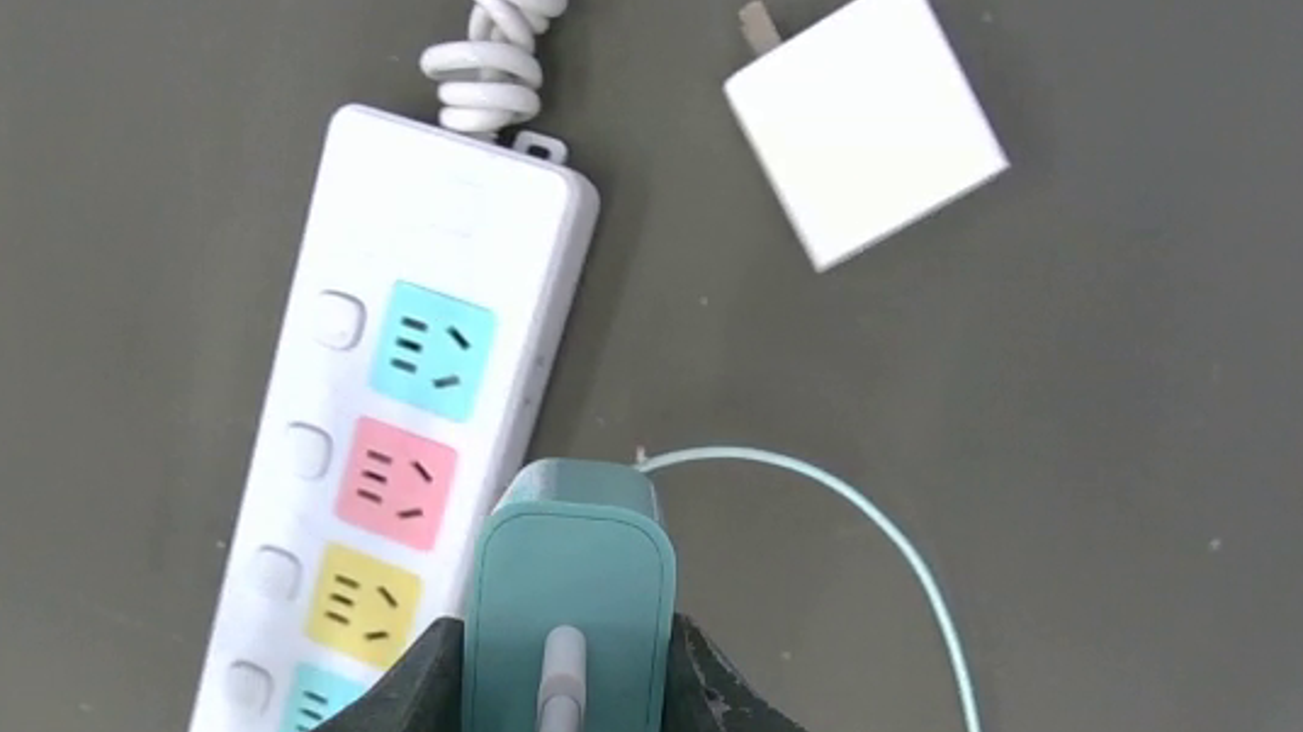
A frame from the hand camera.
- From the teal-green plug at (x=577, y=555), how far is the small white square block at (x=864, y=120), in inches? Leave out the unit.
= 6.7
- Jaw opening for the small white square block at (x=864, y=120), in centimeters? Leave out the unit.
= 5.3
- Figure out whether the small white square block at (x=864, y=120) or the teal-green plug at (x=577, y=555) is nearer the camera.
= teal-green plug
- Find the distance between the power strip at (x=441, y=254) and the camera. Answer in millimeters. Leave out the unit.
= 273
